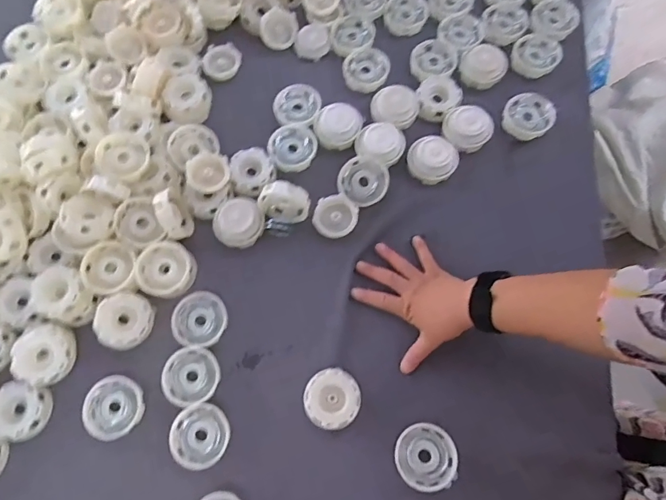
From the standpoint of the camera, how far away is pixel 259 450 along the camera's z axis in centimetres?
48.8

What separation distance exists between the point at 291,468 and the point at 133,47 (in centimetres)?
57.2

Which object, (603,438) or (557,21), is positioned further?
(557,21)

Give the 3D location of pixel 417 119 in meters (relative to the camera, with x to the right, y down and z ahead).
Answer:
(0.111, -0.171, 0.589)

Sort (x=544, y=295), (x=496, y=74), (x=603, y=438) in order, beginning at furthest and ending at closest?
(x=496, y=74) > (x=603, y=438) > (x=544, y=295)

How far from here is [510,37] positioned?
584mm

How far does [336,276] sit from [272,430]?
18.8cm

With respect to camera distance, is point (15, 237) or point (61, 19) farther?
point (61, 19)

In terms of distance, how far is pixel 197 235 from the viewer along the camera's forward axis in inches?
21.55

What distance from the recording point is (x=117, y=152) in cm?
53.1

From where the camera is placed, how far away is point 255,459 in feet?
1.59

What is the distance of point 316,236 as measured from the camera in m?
0.54

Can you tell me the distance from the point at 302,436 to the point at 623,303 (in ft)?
1.14

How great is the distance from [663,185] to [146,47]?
0.83m

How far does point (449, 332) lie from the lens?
470 mm

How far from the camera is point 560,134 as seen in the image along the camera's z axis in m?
0.55

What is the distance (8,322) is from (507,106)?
645 millimetres

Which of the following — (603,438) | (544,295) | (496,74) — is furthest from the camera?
(496,74)

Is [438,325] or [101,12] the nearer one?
[438,325]

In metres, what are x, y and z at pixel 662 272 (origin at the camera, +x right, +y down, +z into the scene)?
(0.218, 0.015, 0.302)

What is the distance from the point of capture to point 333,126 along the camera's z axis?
0.57 metres

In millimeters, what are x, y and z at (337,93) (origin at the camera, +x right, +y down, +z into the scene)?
(6, -215, 613)

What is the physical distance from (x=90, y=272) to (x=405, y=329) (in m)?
0.37
